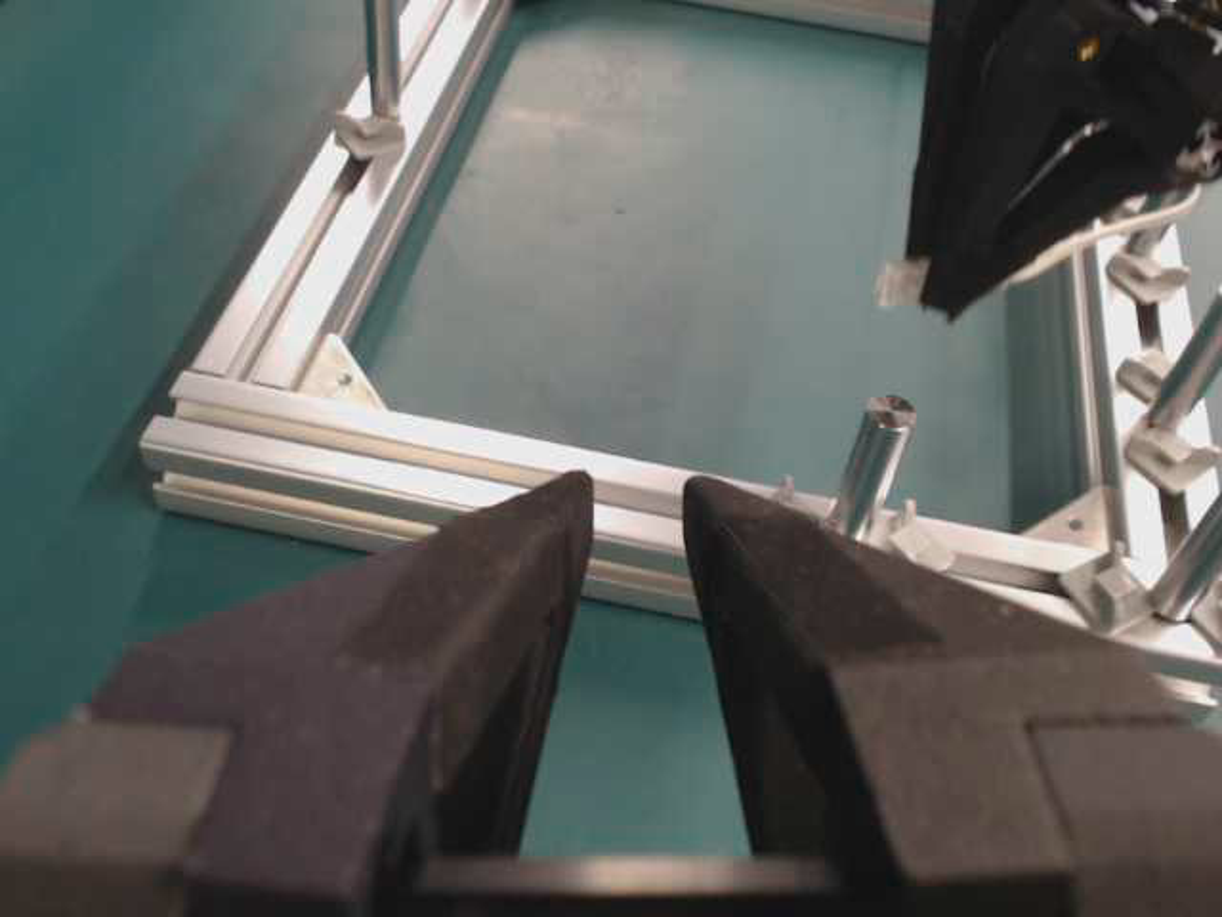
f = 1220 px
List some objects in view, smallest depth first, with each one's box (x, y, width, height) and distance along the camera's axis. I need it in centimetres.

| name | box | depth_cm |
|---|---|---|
| metal rod | [827, 395, 89, 146] | 28.9 |
| metal rod | [1149, 497, 73, 126] | 30.8 |
| metal rod | [1148, 292, 74, 140] | 33.7 |
| aluminum extrusion frame | [141, 0, 1081, 705] | 34.1 |
| metal rod | [1069, 252, 52, 237] | 40.5 |
| metal rod | [1125, 187, 68, 71] | 41.0 |
| metal rod | [365, 0, 36, 118] | 41.8 |

